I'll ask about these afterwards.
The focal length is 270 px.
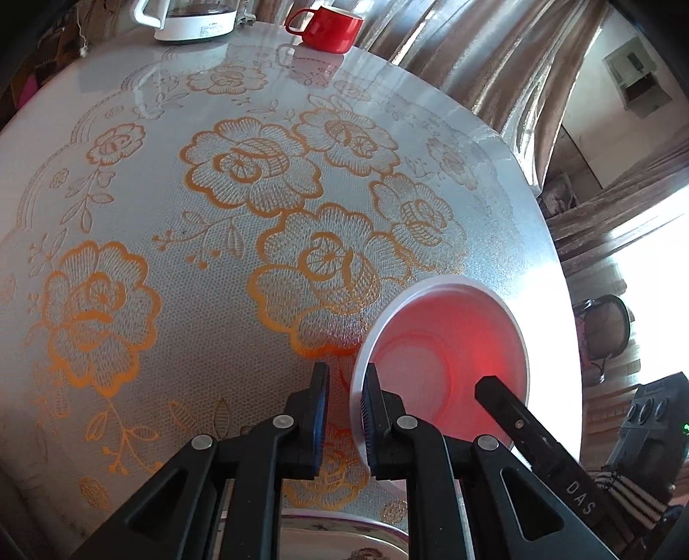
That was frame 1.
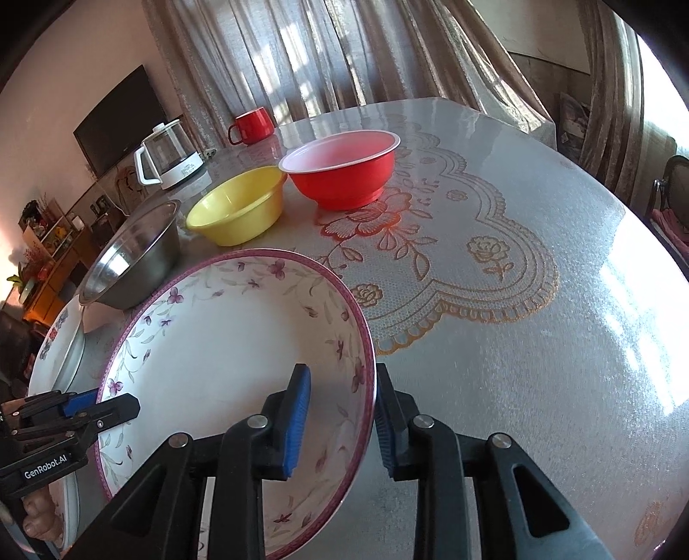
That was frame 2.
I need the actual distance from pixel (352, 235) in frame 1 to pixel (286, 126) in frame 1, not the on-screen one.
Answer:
The distance of pixel (352, 235) in frame 1 from pixel (286, 126) in frame 1 is about 12.8 cm.
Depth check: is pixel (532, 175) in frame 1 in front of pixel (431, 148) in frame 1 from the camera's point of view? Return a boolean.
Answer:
false
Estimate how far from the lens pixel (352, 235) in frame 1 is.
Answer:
Pixel (352, 235) in frame 1 lies at roughly 18.9 cm from the camera.
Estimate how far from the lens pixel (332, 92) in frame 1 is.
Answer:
Measured from the camera, pixel (332, 92) in frame 1 is 25.1 cm away.
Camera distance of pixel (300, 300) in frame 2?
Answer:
Measured from the camera, pixel (300, 300) in frame 2 is 15.9 cm away.
